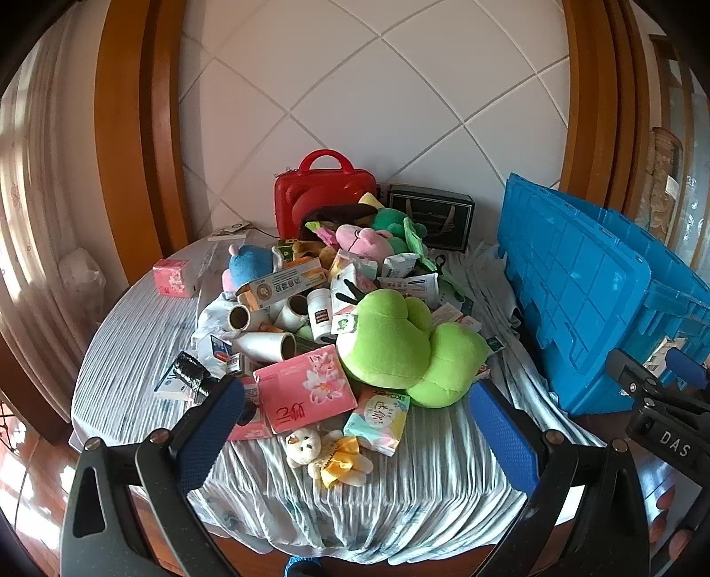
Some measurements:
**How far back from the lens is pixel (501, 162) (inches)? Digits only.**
32.1

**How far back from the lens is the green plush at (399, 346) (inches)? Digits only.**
12.6

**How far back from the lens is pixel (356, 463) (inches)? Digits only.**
11.4

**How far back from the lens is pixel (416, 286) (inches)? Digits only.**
18.3

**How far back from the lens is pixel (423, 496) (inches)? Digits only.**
10.8

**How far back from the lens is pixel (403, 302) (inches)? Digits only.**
13.8

